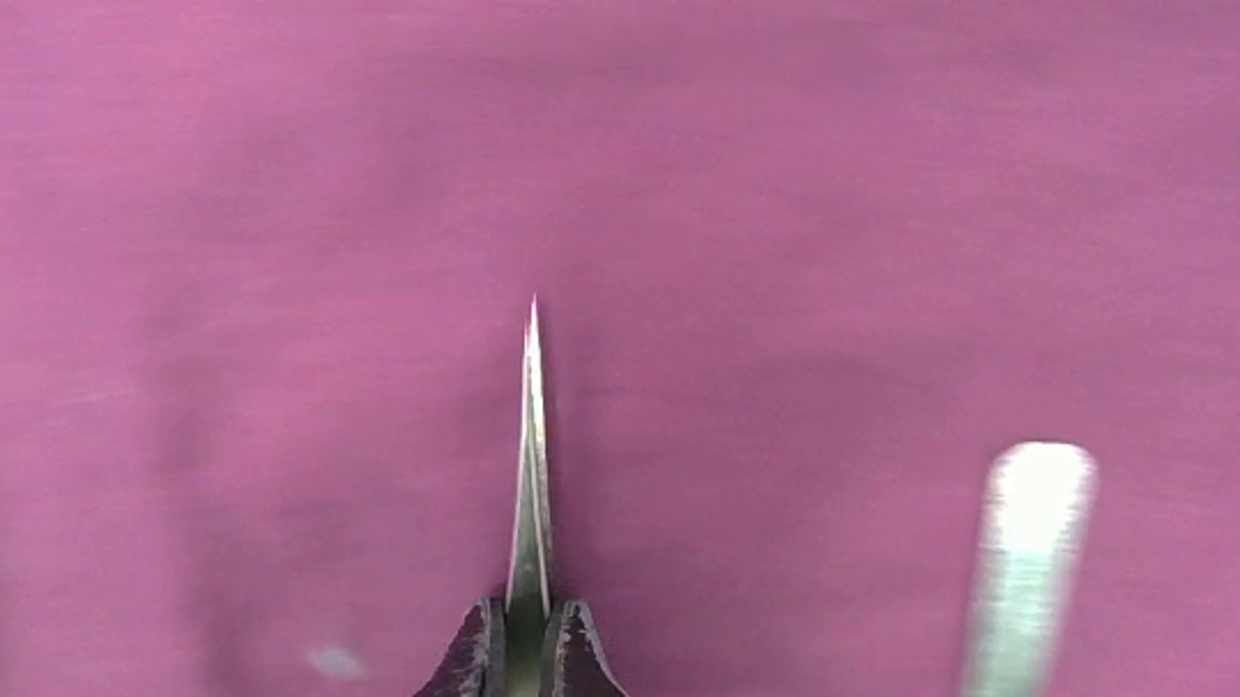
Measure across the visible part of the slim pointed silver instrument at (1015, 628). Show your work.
Physical span ~ 1.4 cm
Edge pixels: (972, 621), (1056, 635)
Span in pixels = sqrt((1056 - 972)**2 + (635 - 621)**2) = 85 px
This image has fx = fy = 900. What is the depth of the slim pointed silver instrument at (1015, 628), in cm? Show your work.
Distance = focal length * physical span / span in pixels = 900 * 1.4 / 85 = 14.8 cm
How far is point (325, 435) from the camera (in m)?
0.145
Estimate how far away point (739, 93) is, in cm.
11.7
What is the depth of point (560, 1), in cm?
11.5
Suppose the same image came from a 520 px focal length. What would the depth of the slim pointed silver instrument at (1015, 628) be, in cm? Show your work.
Distance = focal length * physical span / span in pixels = 520 * 1.4 / 85 = 8.6 cm
